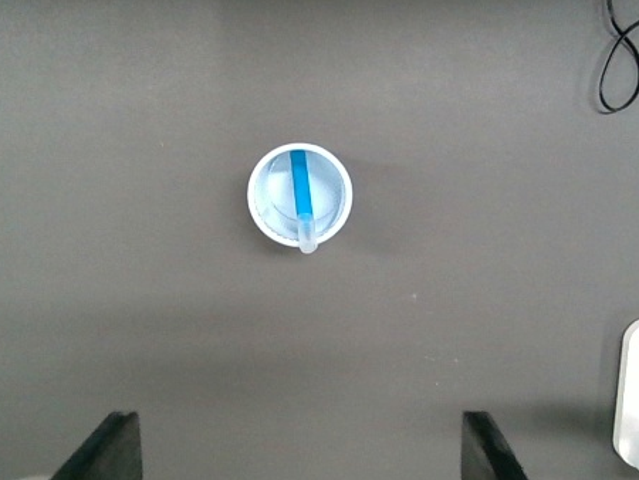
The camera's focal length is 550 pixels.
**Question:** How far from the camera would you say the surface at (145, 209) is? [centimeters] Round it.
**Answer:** The surface at (145, 209) sits about 59 centimeters away.

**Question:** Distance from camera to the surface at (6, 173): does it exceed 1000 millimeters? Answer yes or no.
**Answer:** No

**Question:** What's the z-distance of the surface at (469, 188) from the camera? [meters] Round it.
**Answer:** The depth is 0.57 meters.

